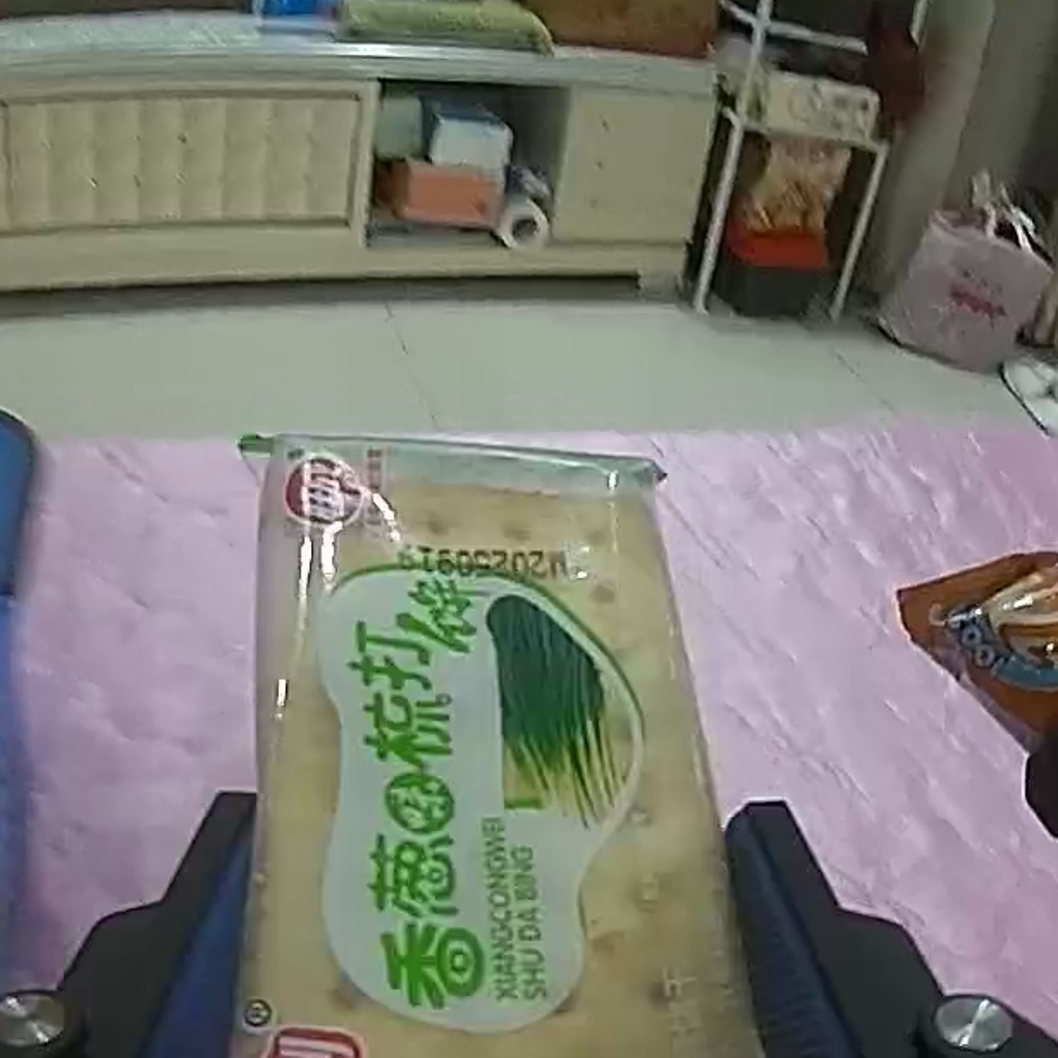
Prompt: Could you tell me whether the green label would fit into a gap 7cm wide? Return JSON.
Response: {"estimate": true}

